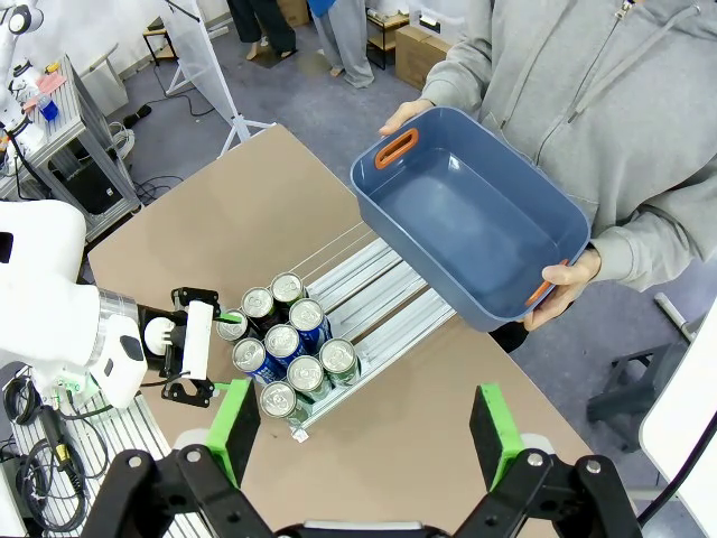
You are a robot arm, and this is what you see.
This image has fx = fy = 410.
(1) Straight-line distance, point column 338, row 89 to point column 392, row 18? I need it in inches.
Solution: 21.7in
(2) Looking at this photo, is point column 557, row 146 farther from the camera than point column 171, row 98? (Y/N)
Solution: N
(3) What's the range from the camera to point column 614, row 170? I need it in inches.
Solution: 17.9in
